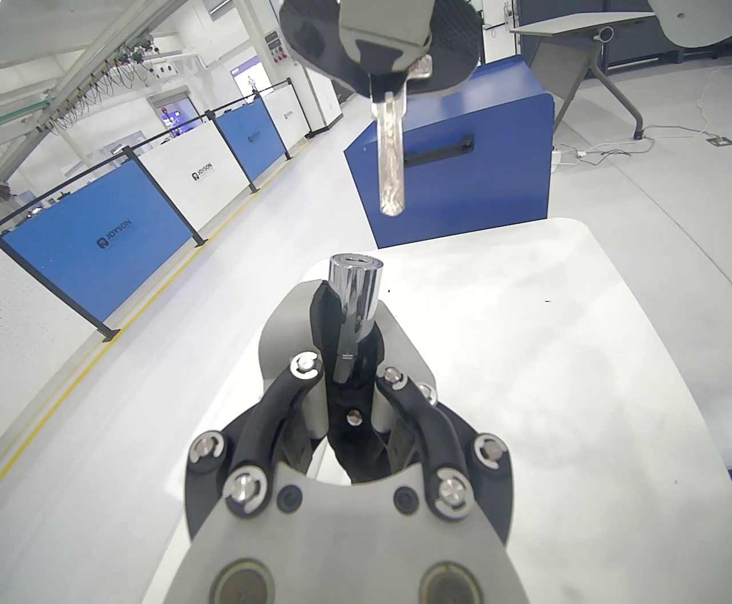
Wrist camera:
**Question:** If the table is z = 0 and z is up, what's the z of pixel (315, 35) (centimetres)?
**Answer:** 35.7cm

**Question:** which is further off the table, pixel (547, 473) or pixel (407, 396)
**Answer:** pixel (407, 396)

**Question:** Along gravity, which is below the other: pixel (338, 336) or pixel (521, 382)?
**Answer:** pixel (521, 382)

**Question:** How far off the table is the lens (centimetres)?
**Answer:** 34.3cm

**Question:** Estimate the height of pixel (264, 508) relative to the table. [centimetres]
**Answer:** 28.4cm

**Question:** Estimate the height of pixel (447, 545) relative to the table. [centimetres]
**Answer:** 27.1cm

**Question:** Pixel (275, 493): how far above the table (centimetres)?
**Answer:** 28.2cm

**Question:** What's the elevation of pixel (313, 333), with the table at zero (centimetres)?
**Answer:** 28.4cm

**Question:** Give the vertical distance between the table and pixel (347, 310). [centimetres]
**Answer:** 28.2cm

